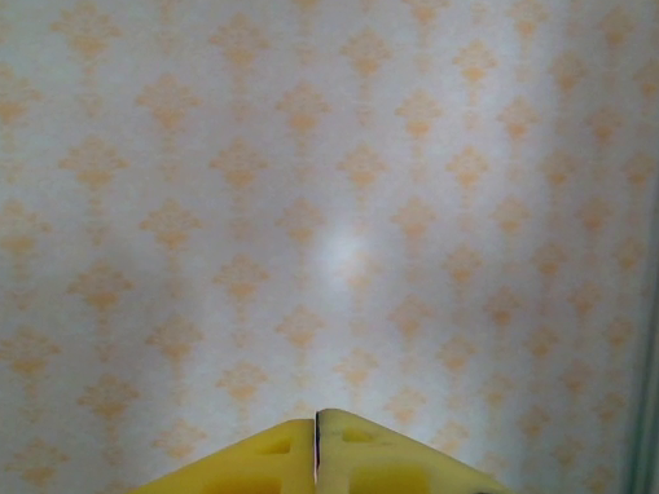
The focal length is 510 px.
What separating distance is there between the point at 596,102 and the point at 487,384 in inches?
16.14

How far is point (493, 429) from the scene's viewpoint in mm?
725

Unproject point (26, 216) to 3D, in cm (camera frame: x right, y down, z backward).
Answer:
(-28.9, -2.9, -47.7)

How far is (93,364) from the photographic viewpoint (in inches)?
20.48

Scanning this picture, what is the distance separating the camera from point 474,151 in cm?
63.8

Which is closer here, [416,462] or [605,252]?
[416,462]

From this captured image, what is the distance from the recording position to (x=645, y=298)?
2.553 ft

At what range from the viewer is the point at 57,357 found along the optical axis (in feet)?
1.663

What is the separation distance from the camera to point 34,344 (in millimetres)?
497

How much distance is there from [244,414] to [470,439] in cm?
33.0

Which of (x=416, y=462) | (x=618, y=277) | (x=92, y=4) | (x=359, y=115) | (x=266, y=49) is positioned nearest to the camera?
(x=416, y=462)

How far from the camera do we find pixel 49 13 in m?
0.456

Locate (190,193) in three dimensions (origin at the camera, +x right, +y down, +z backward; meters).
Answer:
(-0.144, -0.056, -0.528)

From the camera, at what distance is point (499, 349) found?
27.68 inches

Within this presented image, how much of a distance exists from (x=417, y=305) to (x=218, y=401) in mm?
268

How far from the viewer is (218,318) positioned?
559mm

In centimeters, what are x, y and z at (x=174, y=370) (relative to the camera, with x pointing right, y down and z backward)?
(-17.0, 13.5, -55.1)

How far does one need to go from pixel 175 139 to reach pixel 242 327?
217 millimetres

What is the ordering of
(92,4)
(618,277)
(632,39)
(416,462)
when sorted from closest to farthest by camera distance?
1. (416,462)
2. (92,4)
3. (632,39)
4. (618,277)

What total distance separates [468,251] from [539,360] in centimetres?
21.1

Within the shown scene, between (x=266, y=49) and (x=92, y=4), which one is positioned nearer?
(x=92, y=4)

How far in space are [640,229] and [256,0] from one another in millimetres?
623

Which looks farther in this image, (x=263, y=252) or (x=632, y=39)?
(x=632, y=39)
